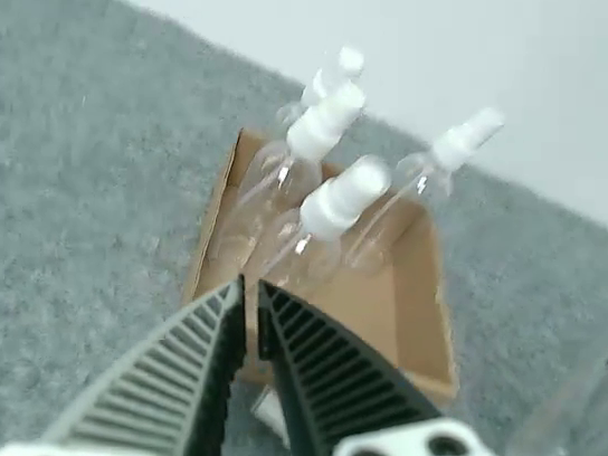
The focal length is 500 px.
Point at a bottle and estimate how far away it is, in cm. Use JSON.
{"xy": [424, 174], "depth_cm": 38.7}
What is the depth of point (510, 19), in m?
0.519
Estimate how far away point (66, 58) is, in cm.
44.8
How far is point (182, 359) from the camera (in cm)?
10.0
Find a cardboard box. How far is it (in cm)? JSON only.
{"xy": [393, 309], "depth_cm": 42.1}
